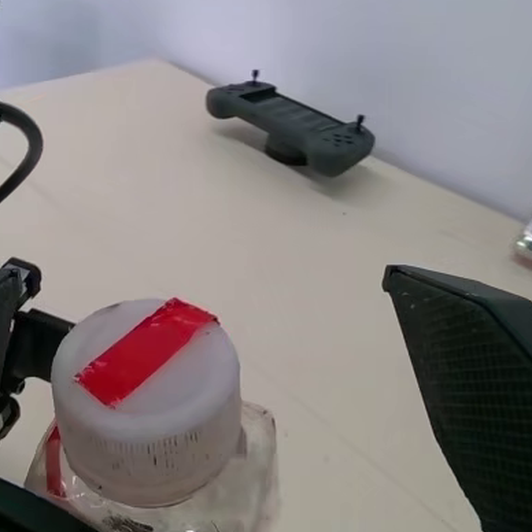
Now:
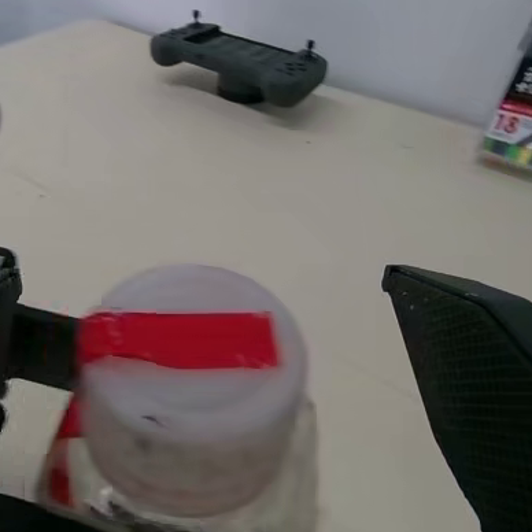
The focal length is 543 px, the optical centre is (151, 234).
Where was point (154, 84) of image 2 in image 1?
[205, 133]
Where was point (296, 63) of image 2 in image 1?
[344, 135]
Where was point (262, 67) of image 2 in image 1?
[310, 134]
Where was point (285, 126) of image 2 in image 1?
[327, 195]
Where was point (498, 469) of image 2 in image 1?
on the gripper
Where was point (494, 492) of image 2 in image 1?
on the gripper
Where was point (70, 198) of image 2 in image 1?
[106, 234]
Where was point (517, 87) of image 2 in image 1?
out of view
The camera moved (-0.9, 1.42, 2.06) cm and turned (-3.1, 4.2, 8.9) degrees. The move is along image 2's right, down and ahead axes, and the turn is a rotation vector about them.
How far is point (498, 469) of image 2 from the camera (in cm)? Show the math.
Match in image 1: it moves with the camera, so can't triangulate
Depth by eye ≈ 7.0 cm
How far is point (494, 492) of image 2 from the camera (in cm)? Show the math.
Match in image 1: it moves with the camera, so can't triangulate
Depth by eye ≈ 7.1 cm
